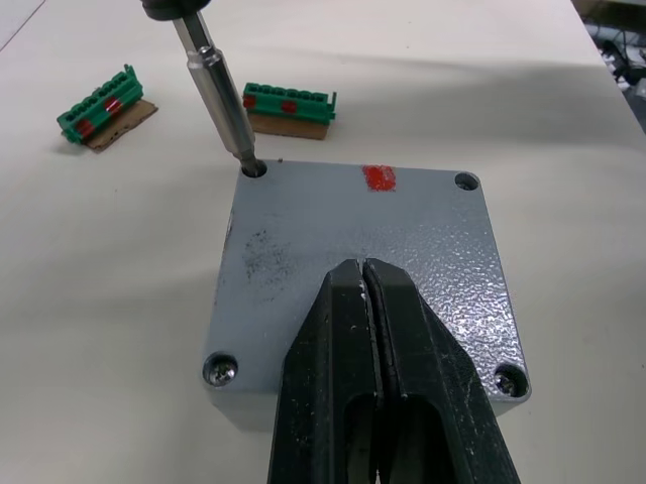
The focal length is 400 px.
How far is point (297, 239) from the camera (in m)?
0.105
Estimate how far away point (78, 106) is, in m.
0.181
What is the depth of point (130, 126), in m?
0.195
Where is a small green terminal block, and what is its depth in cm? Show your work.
Position in the image: (122, 91)
Endpoints: (65, 134), (136, 79)
Size in the image = √((136 − 65)² + (134 − 79)²) = 90 px
True size ≈ 4.4 cm
Distance from the camera = focal length × true size / size in the image = 400 × 4.4 / 90 = 19.6 cm
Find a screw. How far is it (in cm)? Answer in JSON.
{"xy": [220, 367], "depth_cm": 8.5}
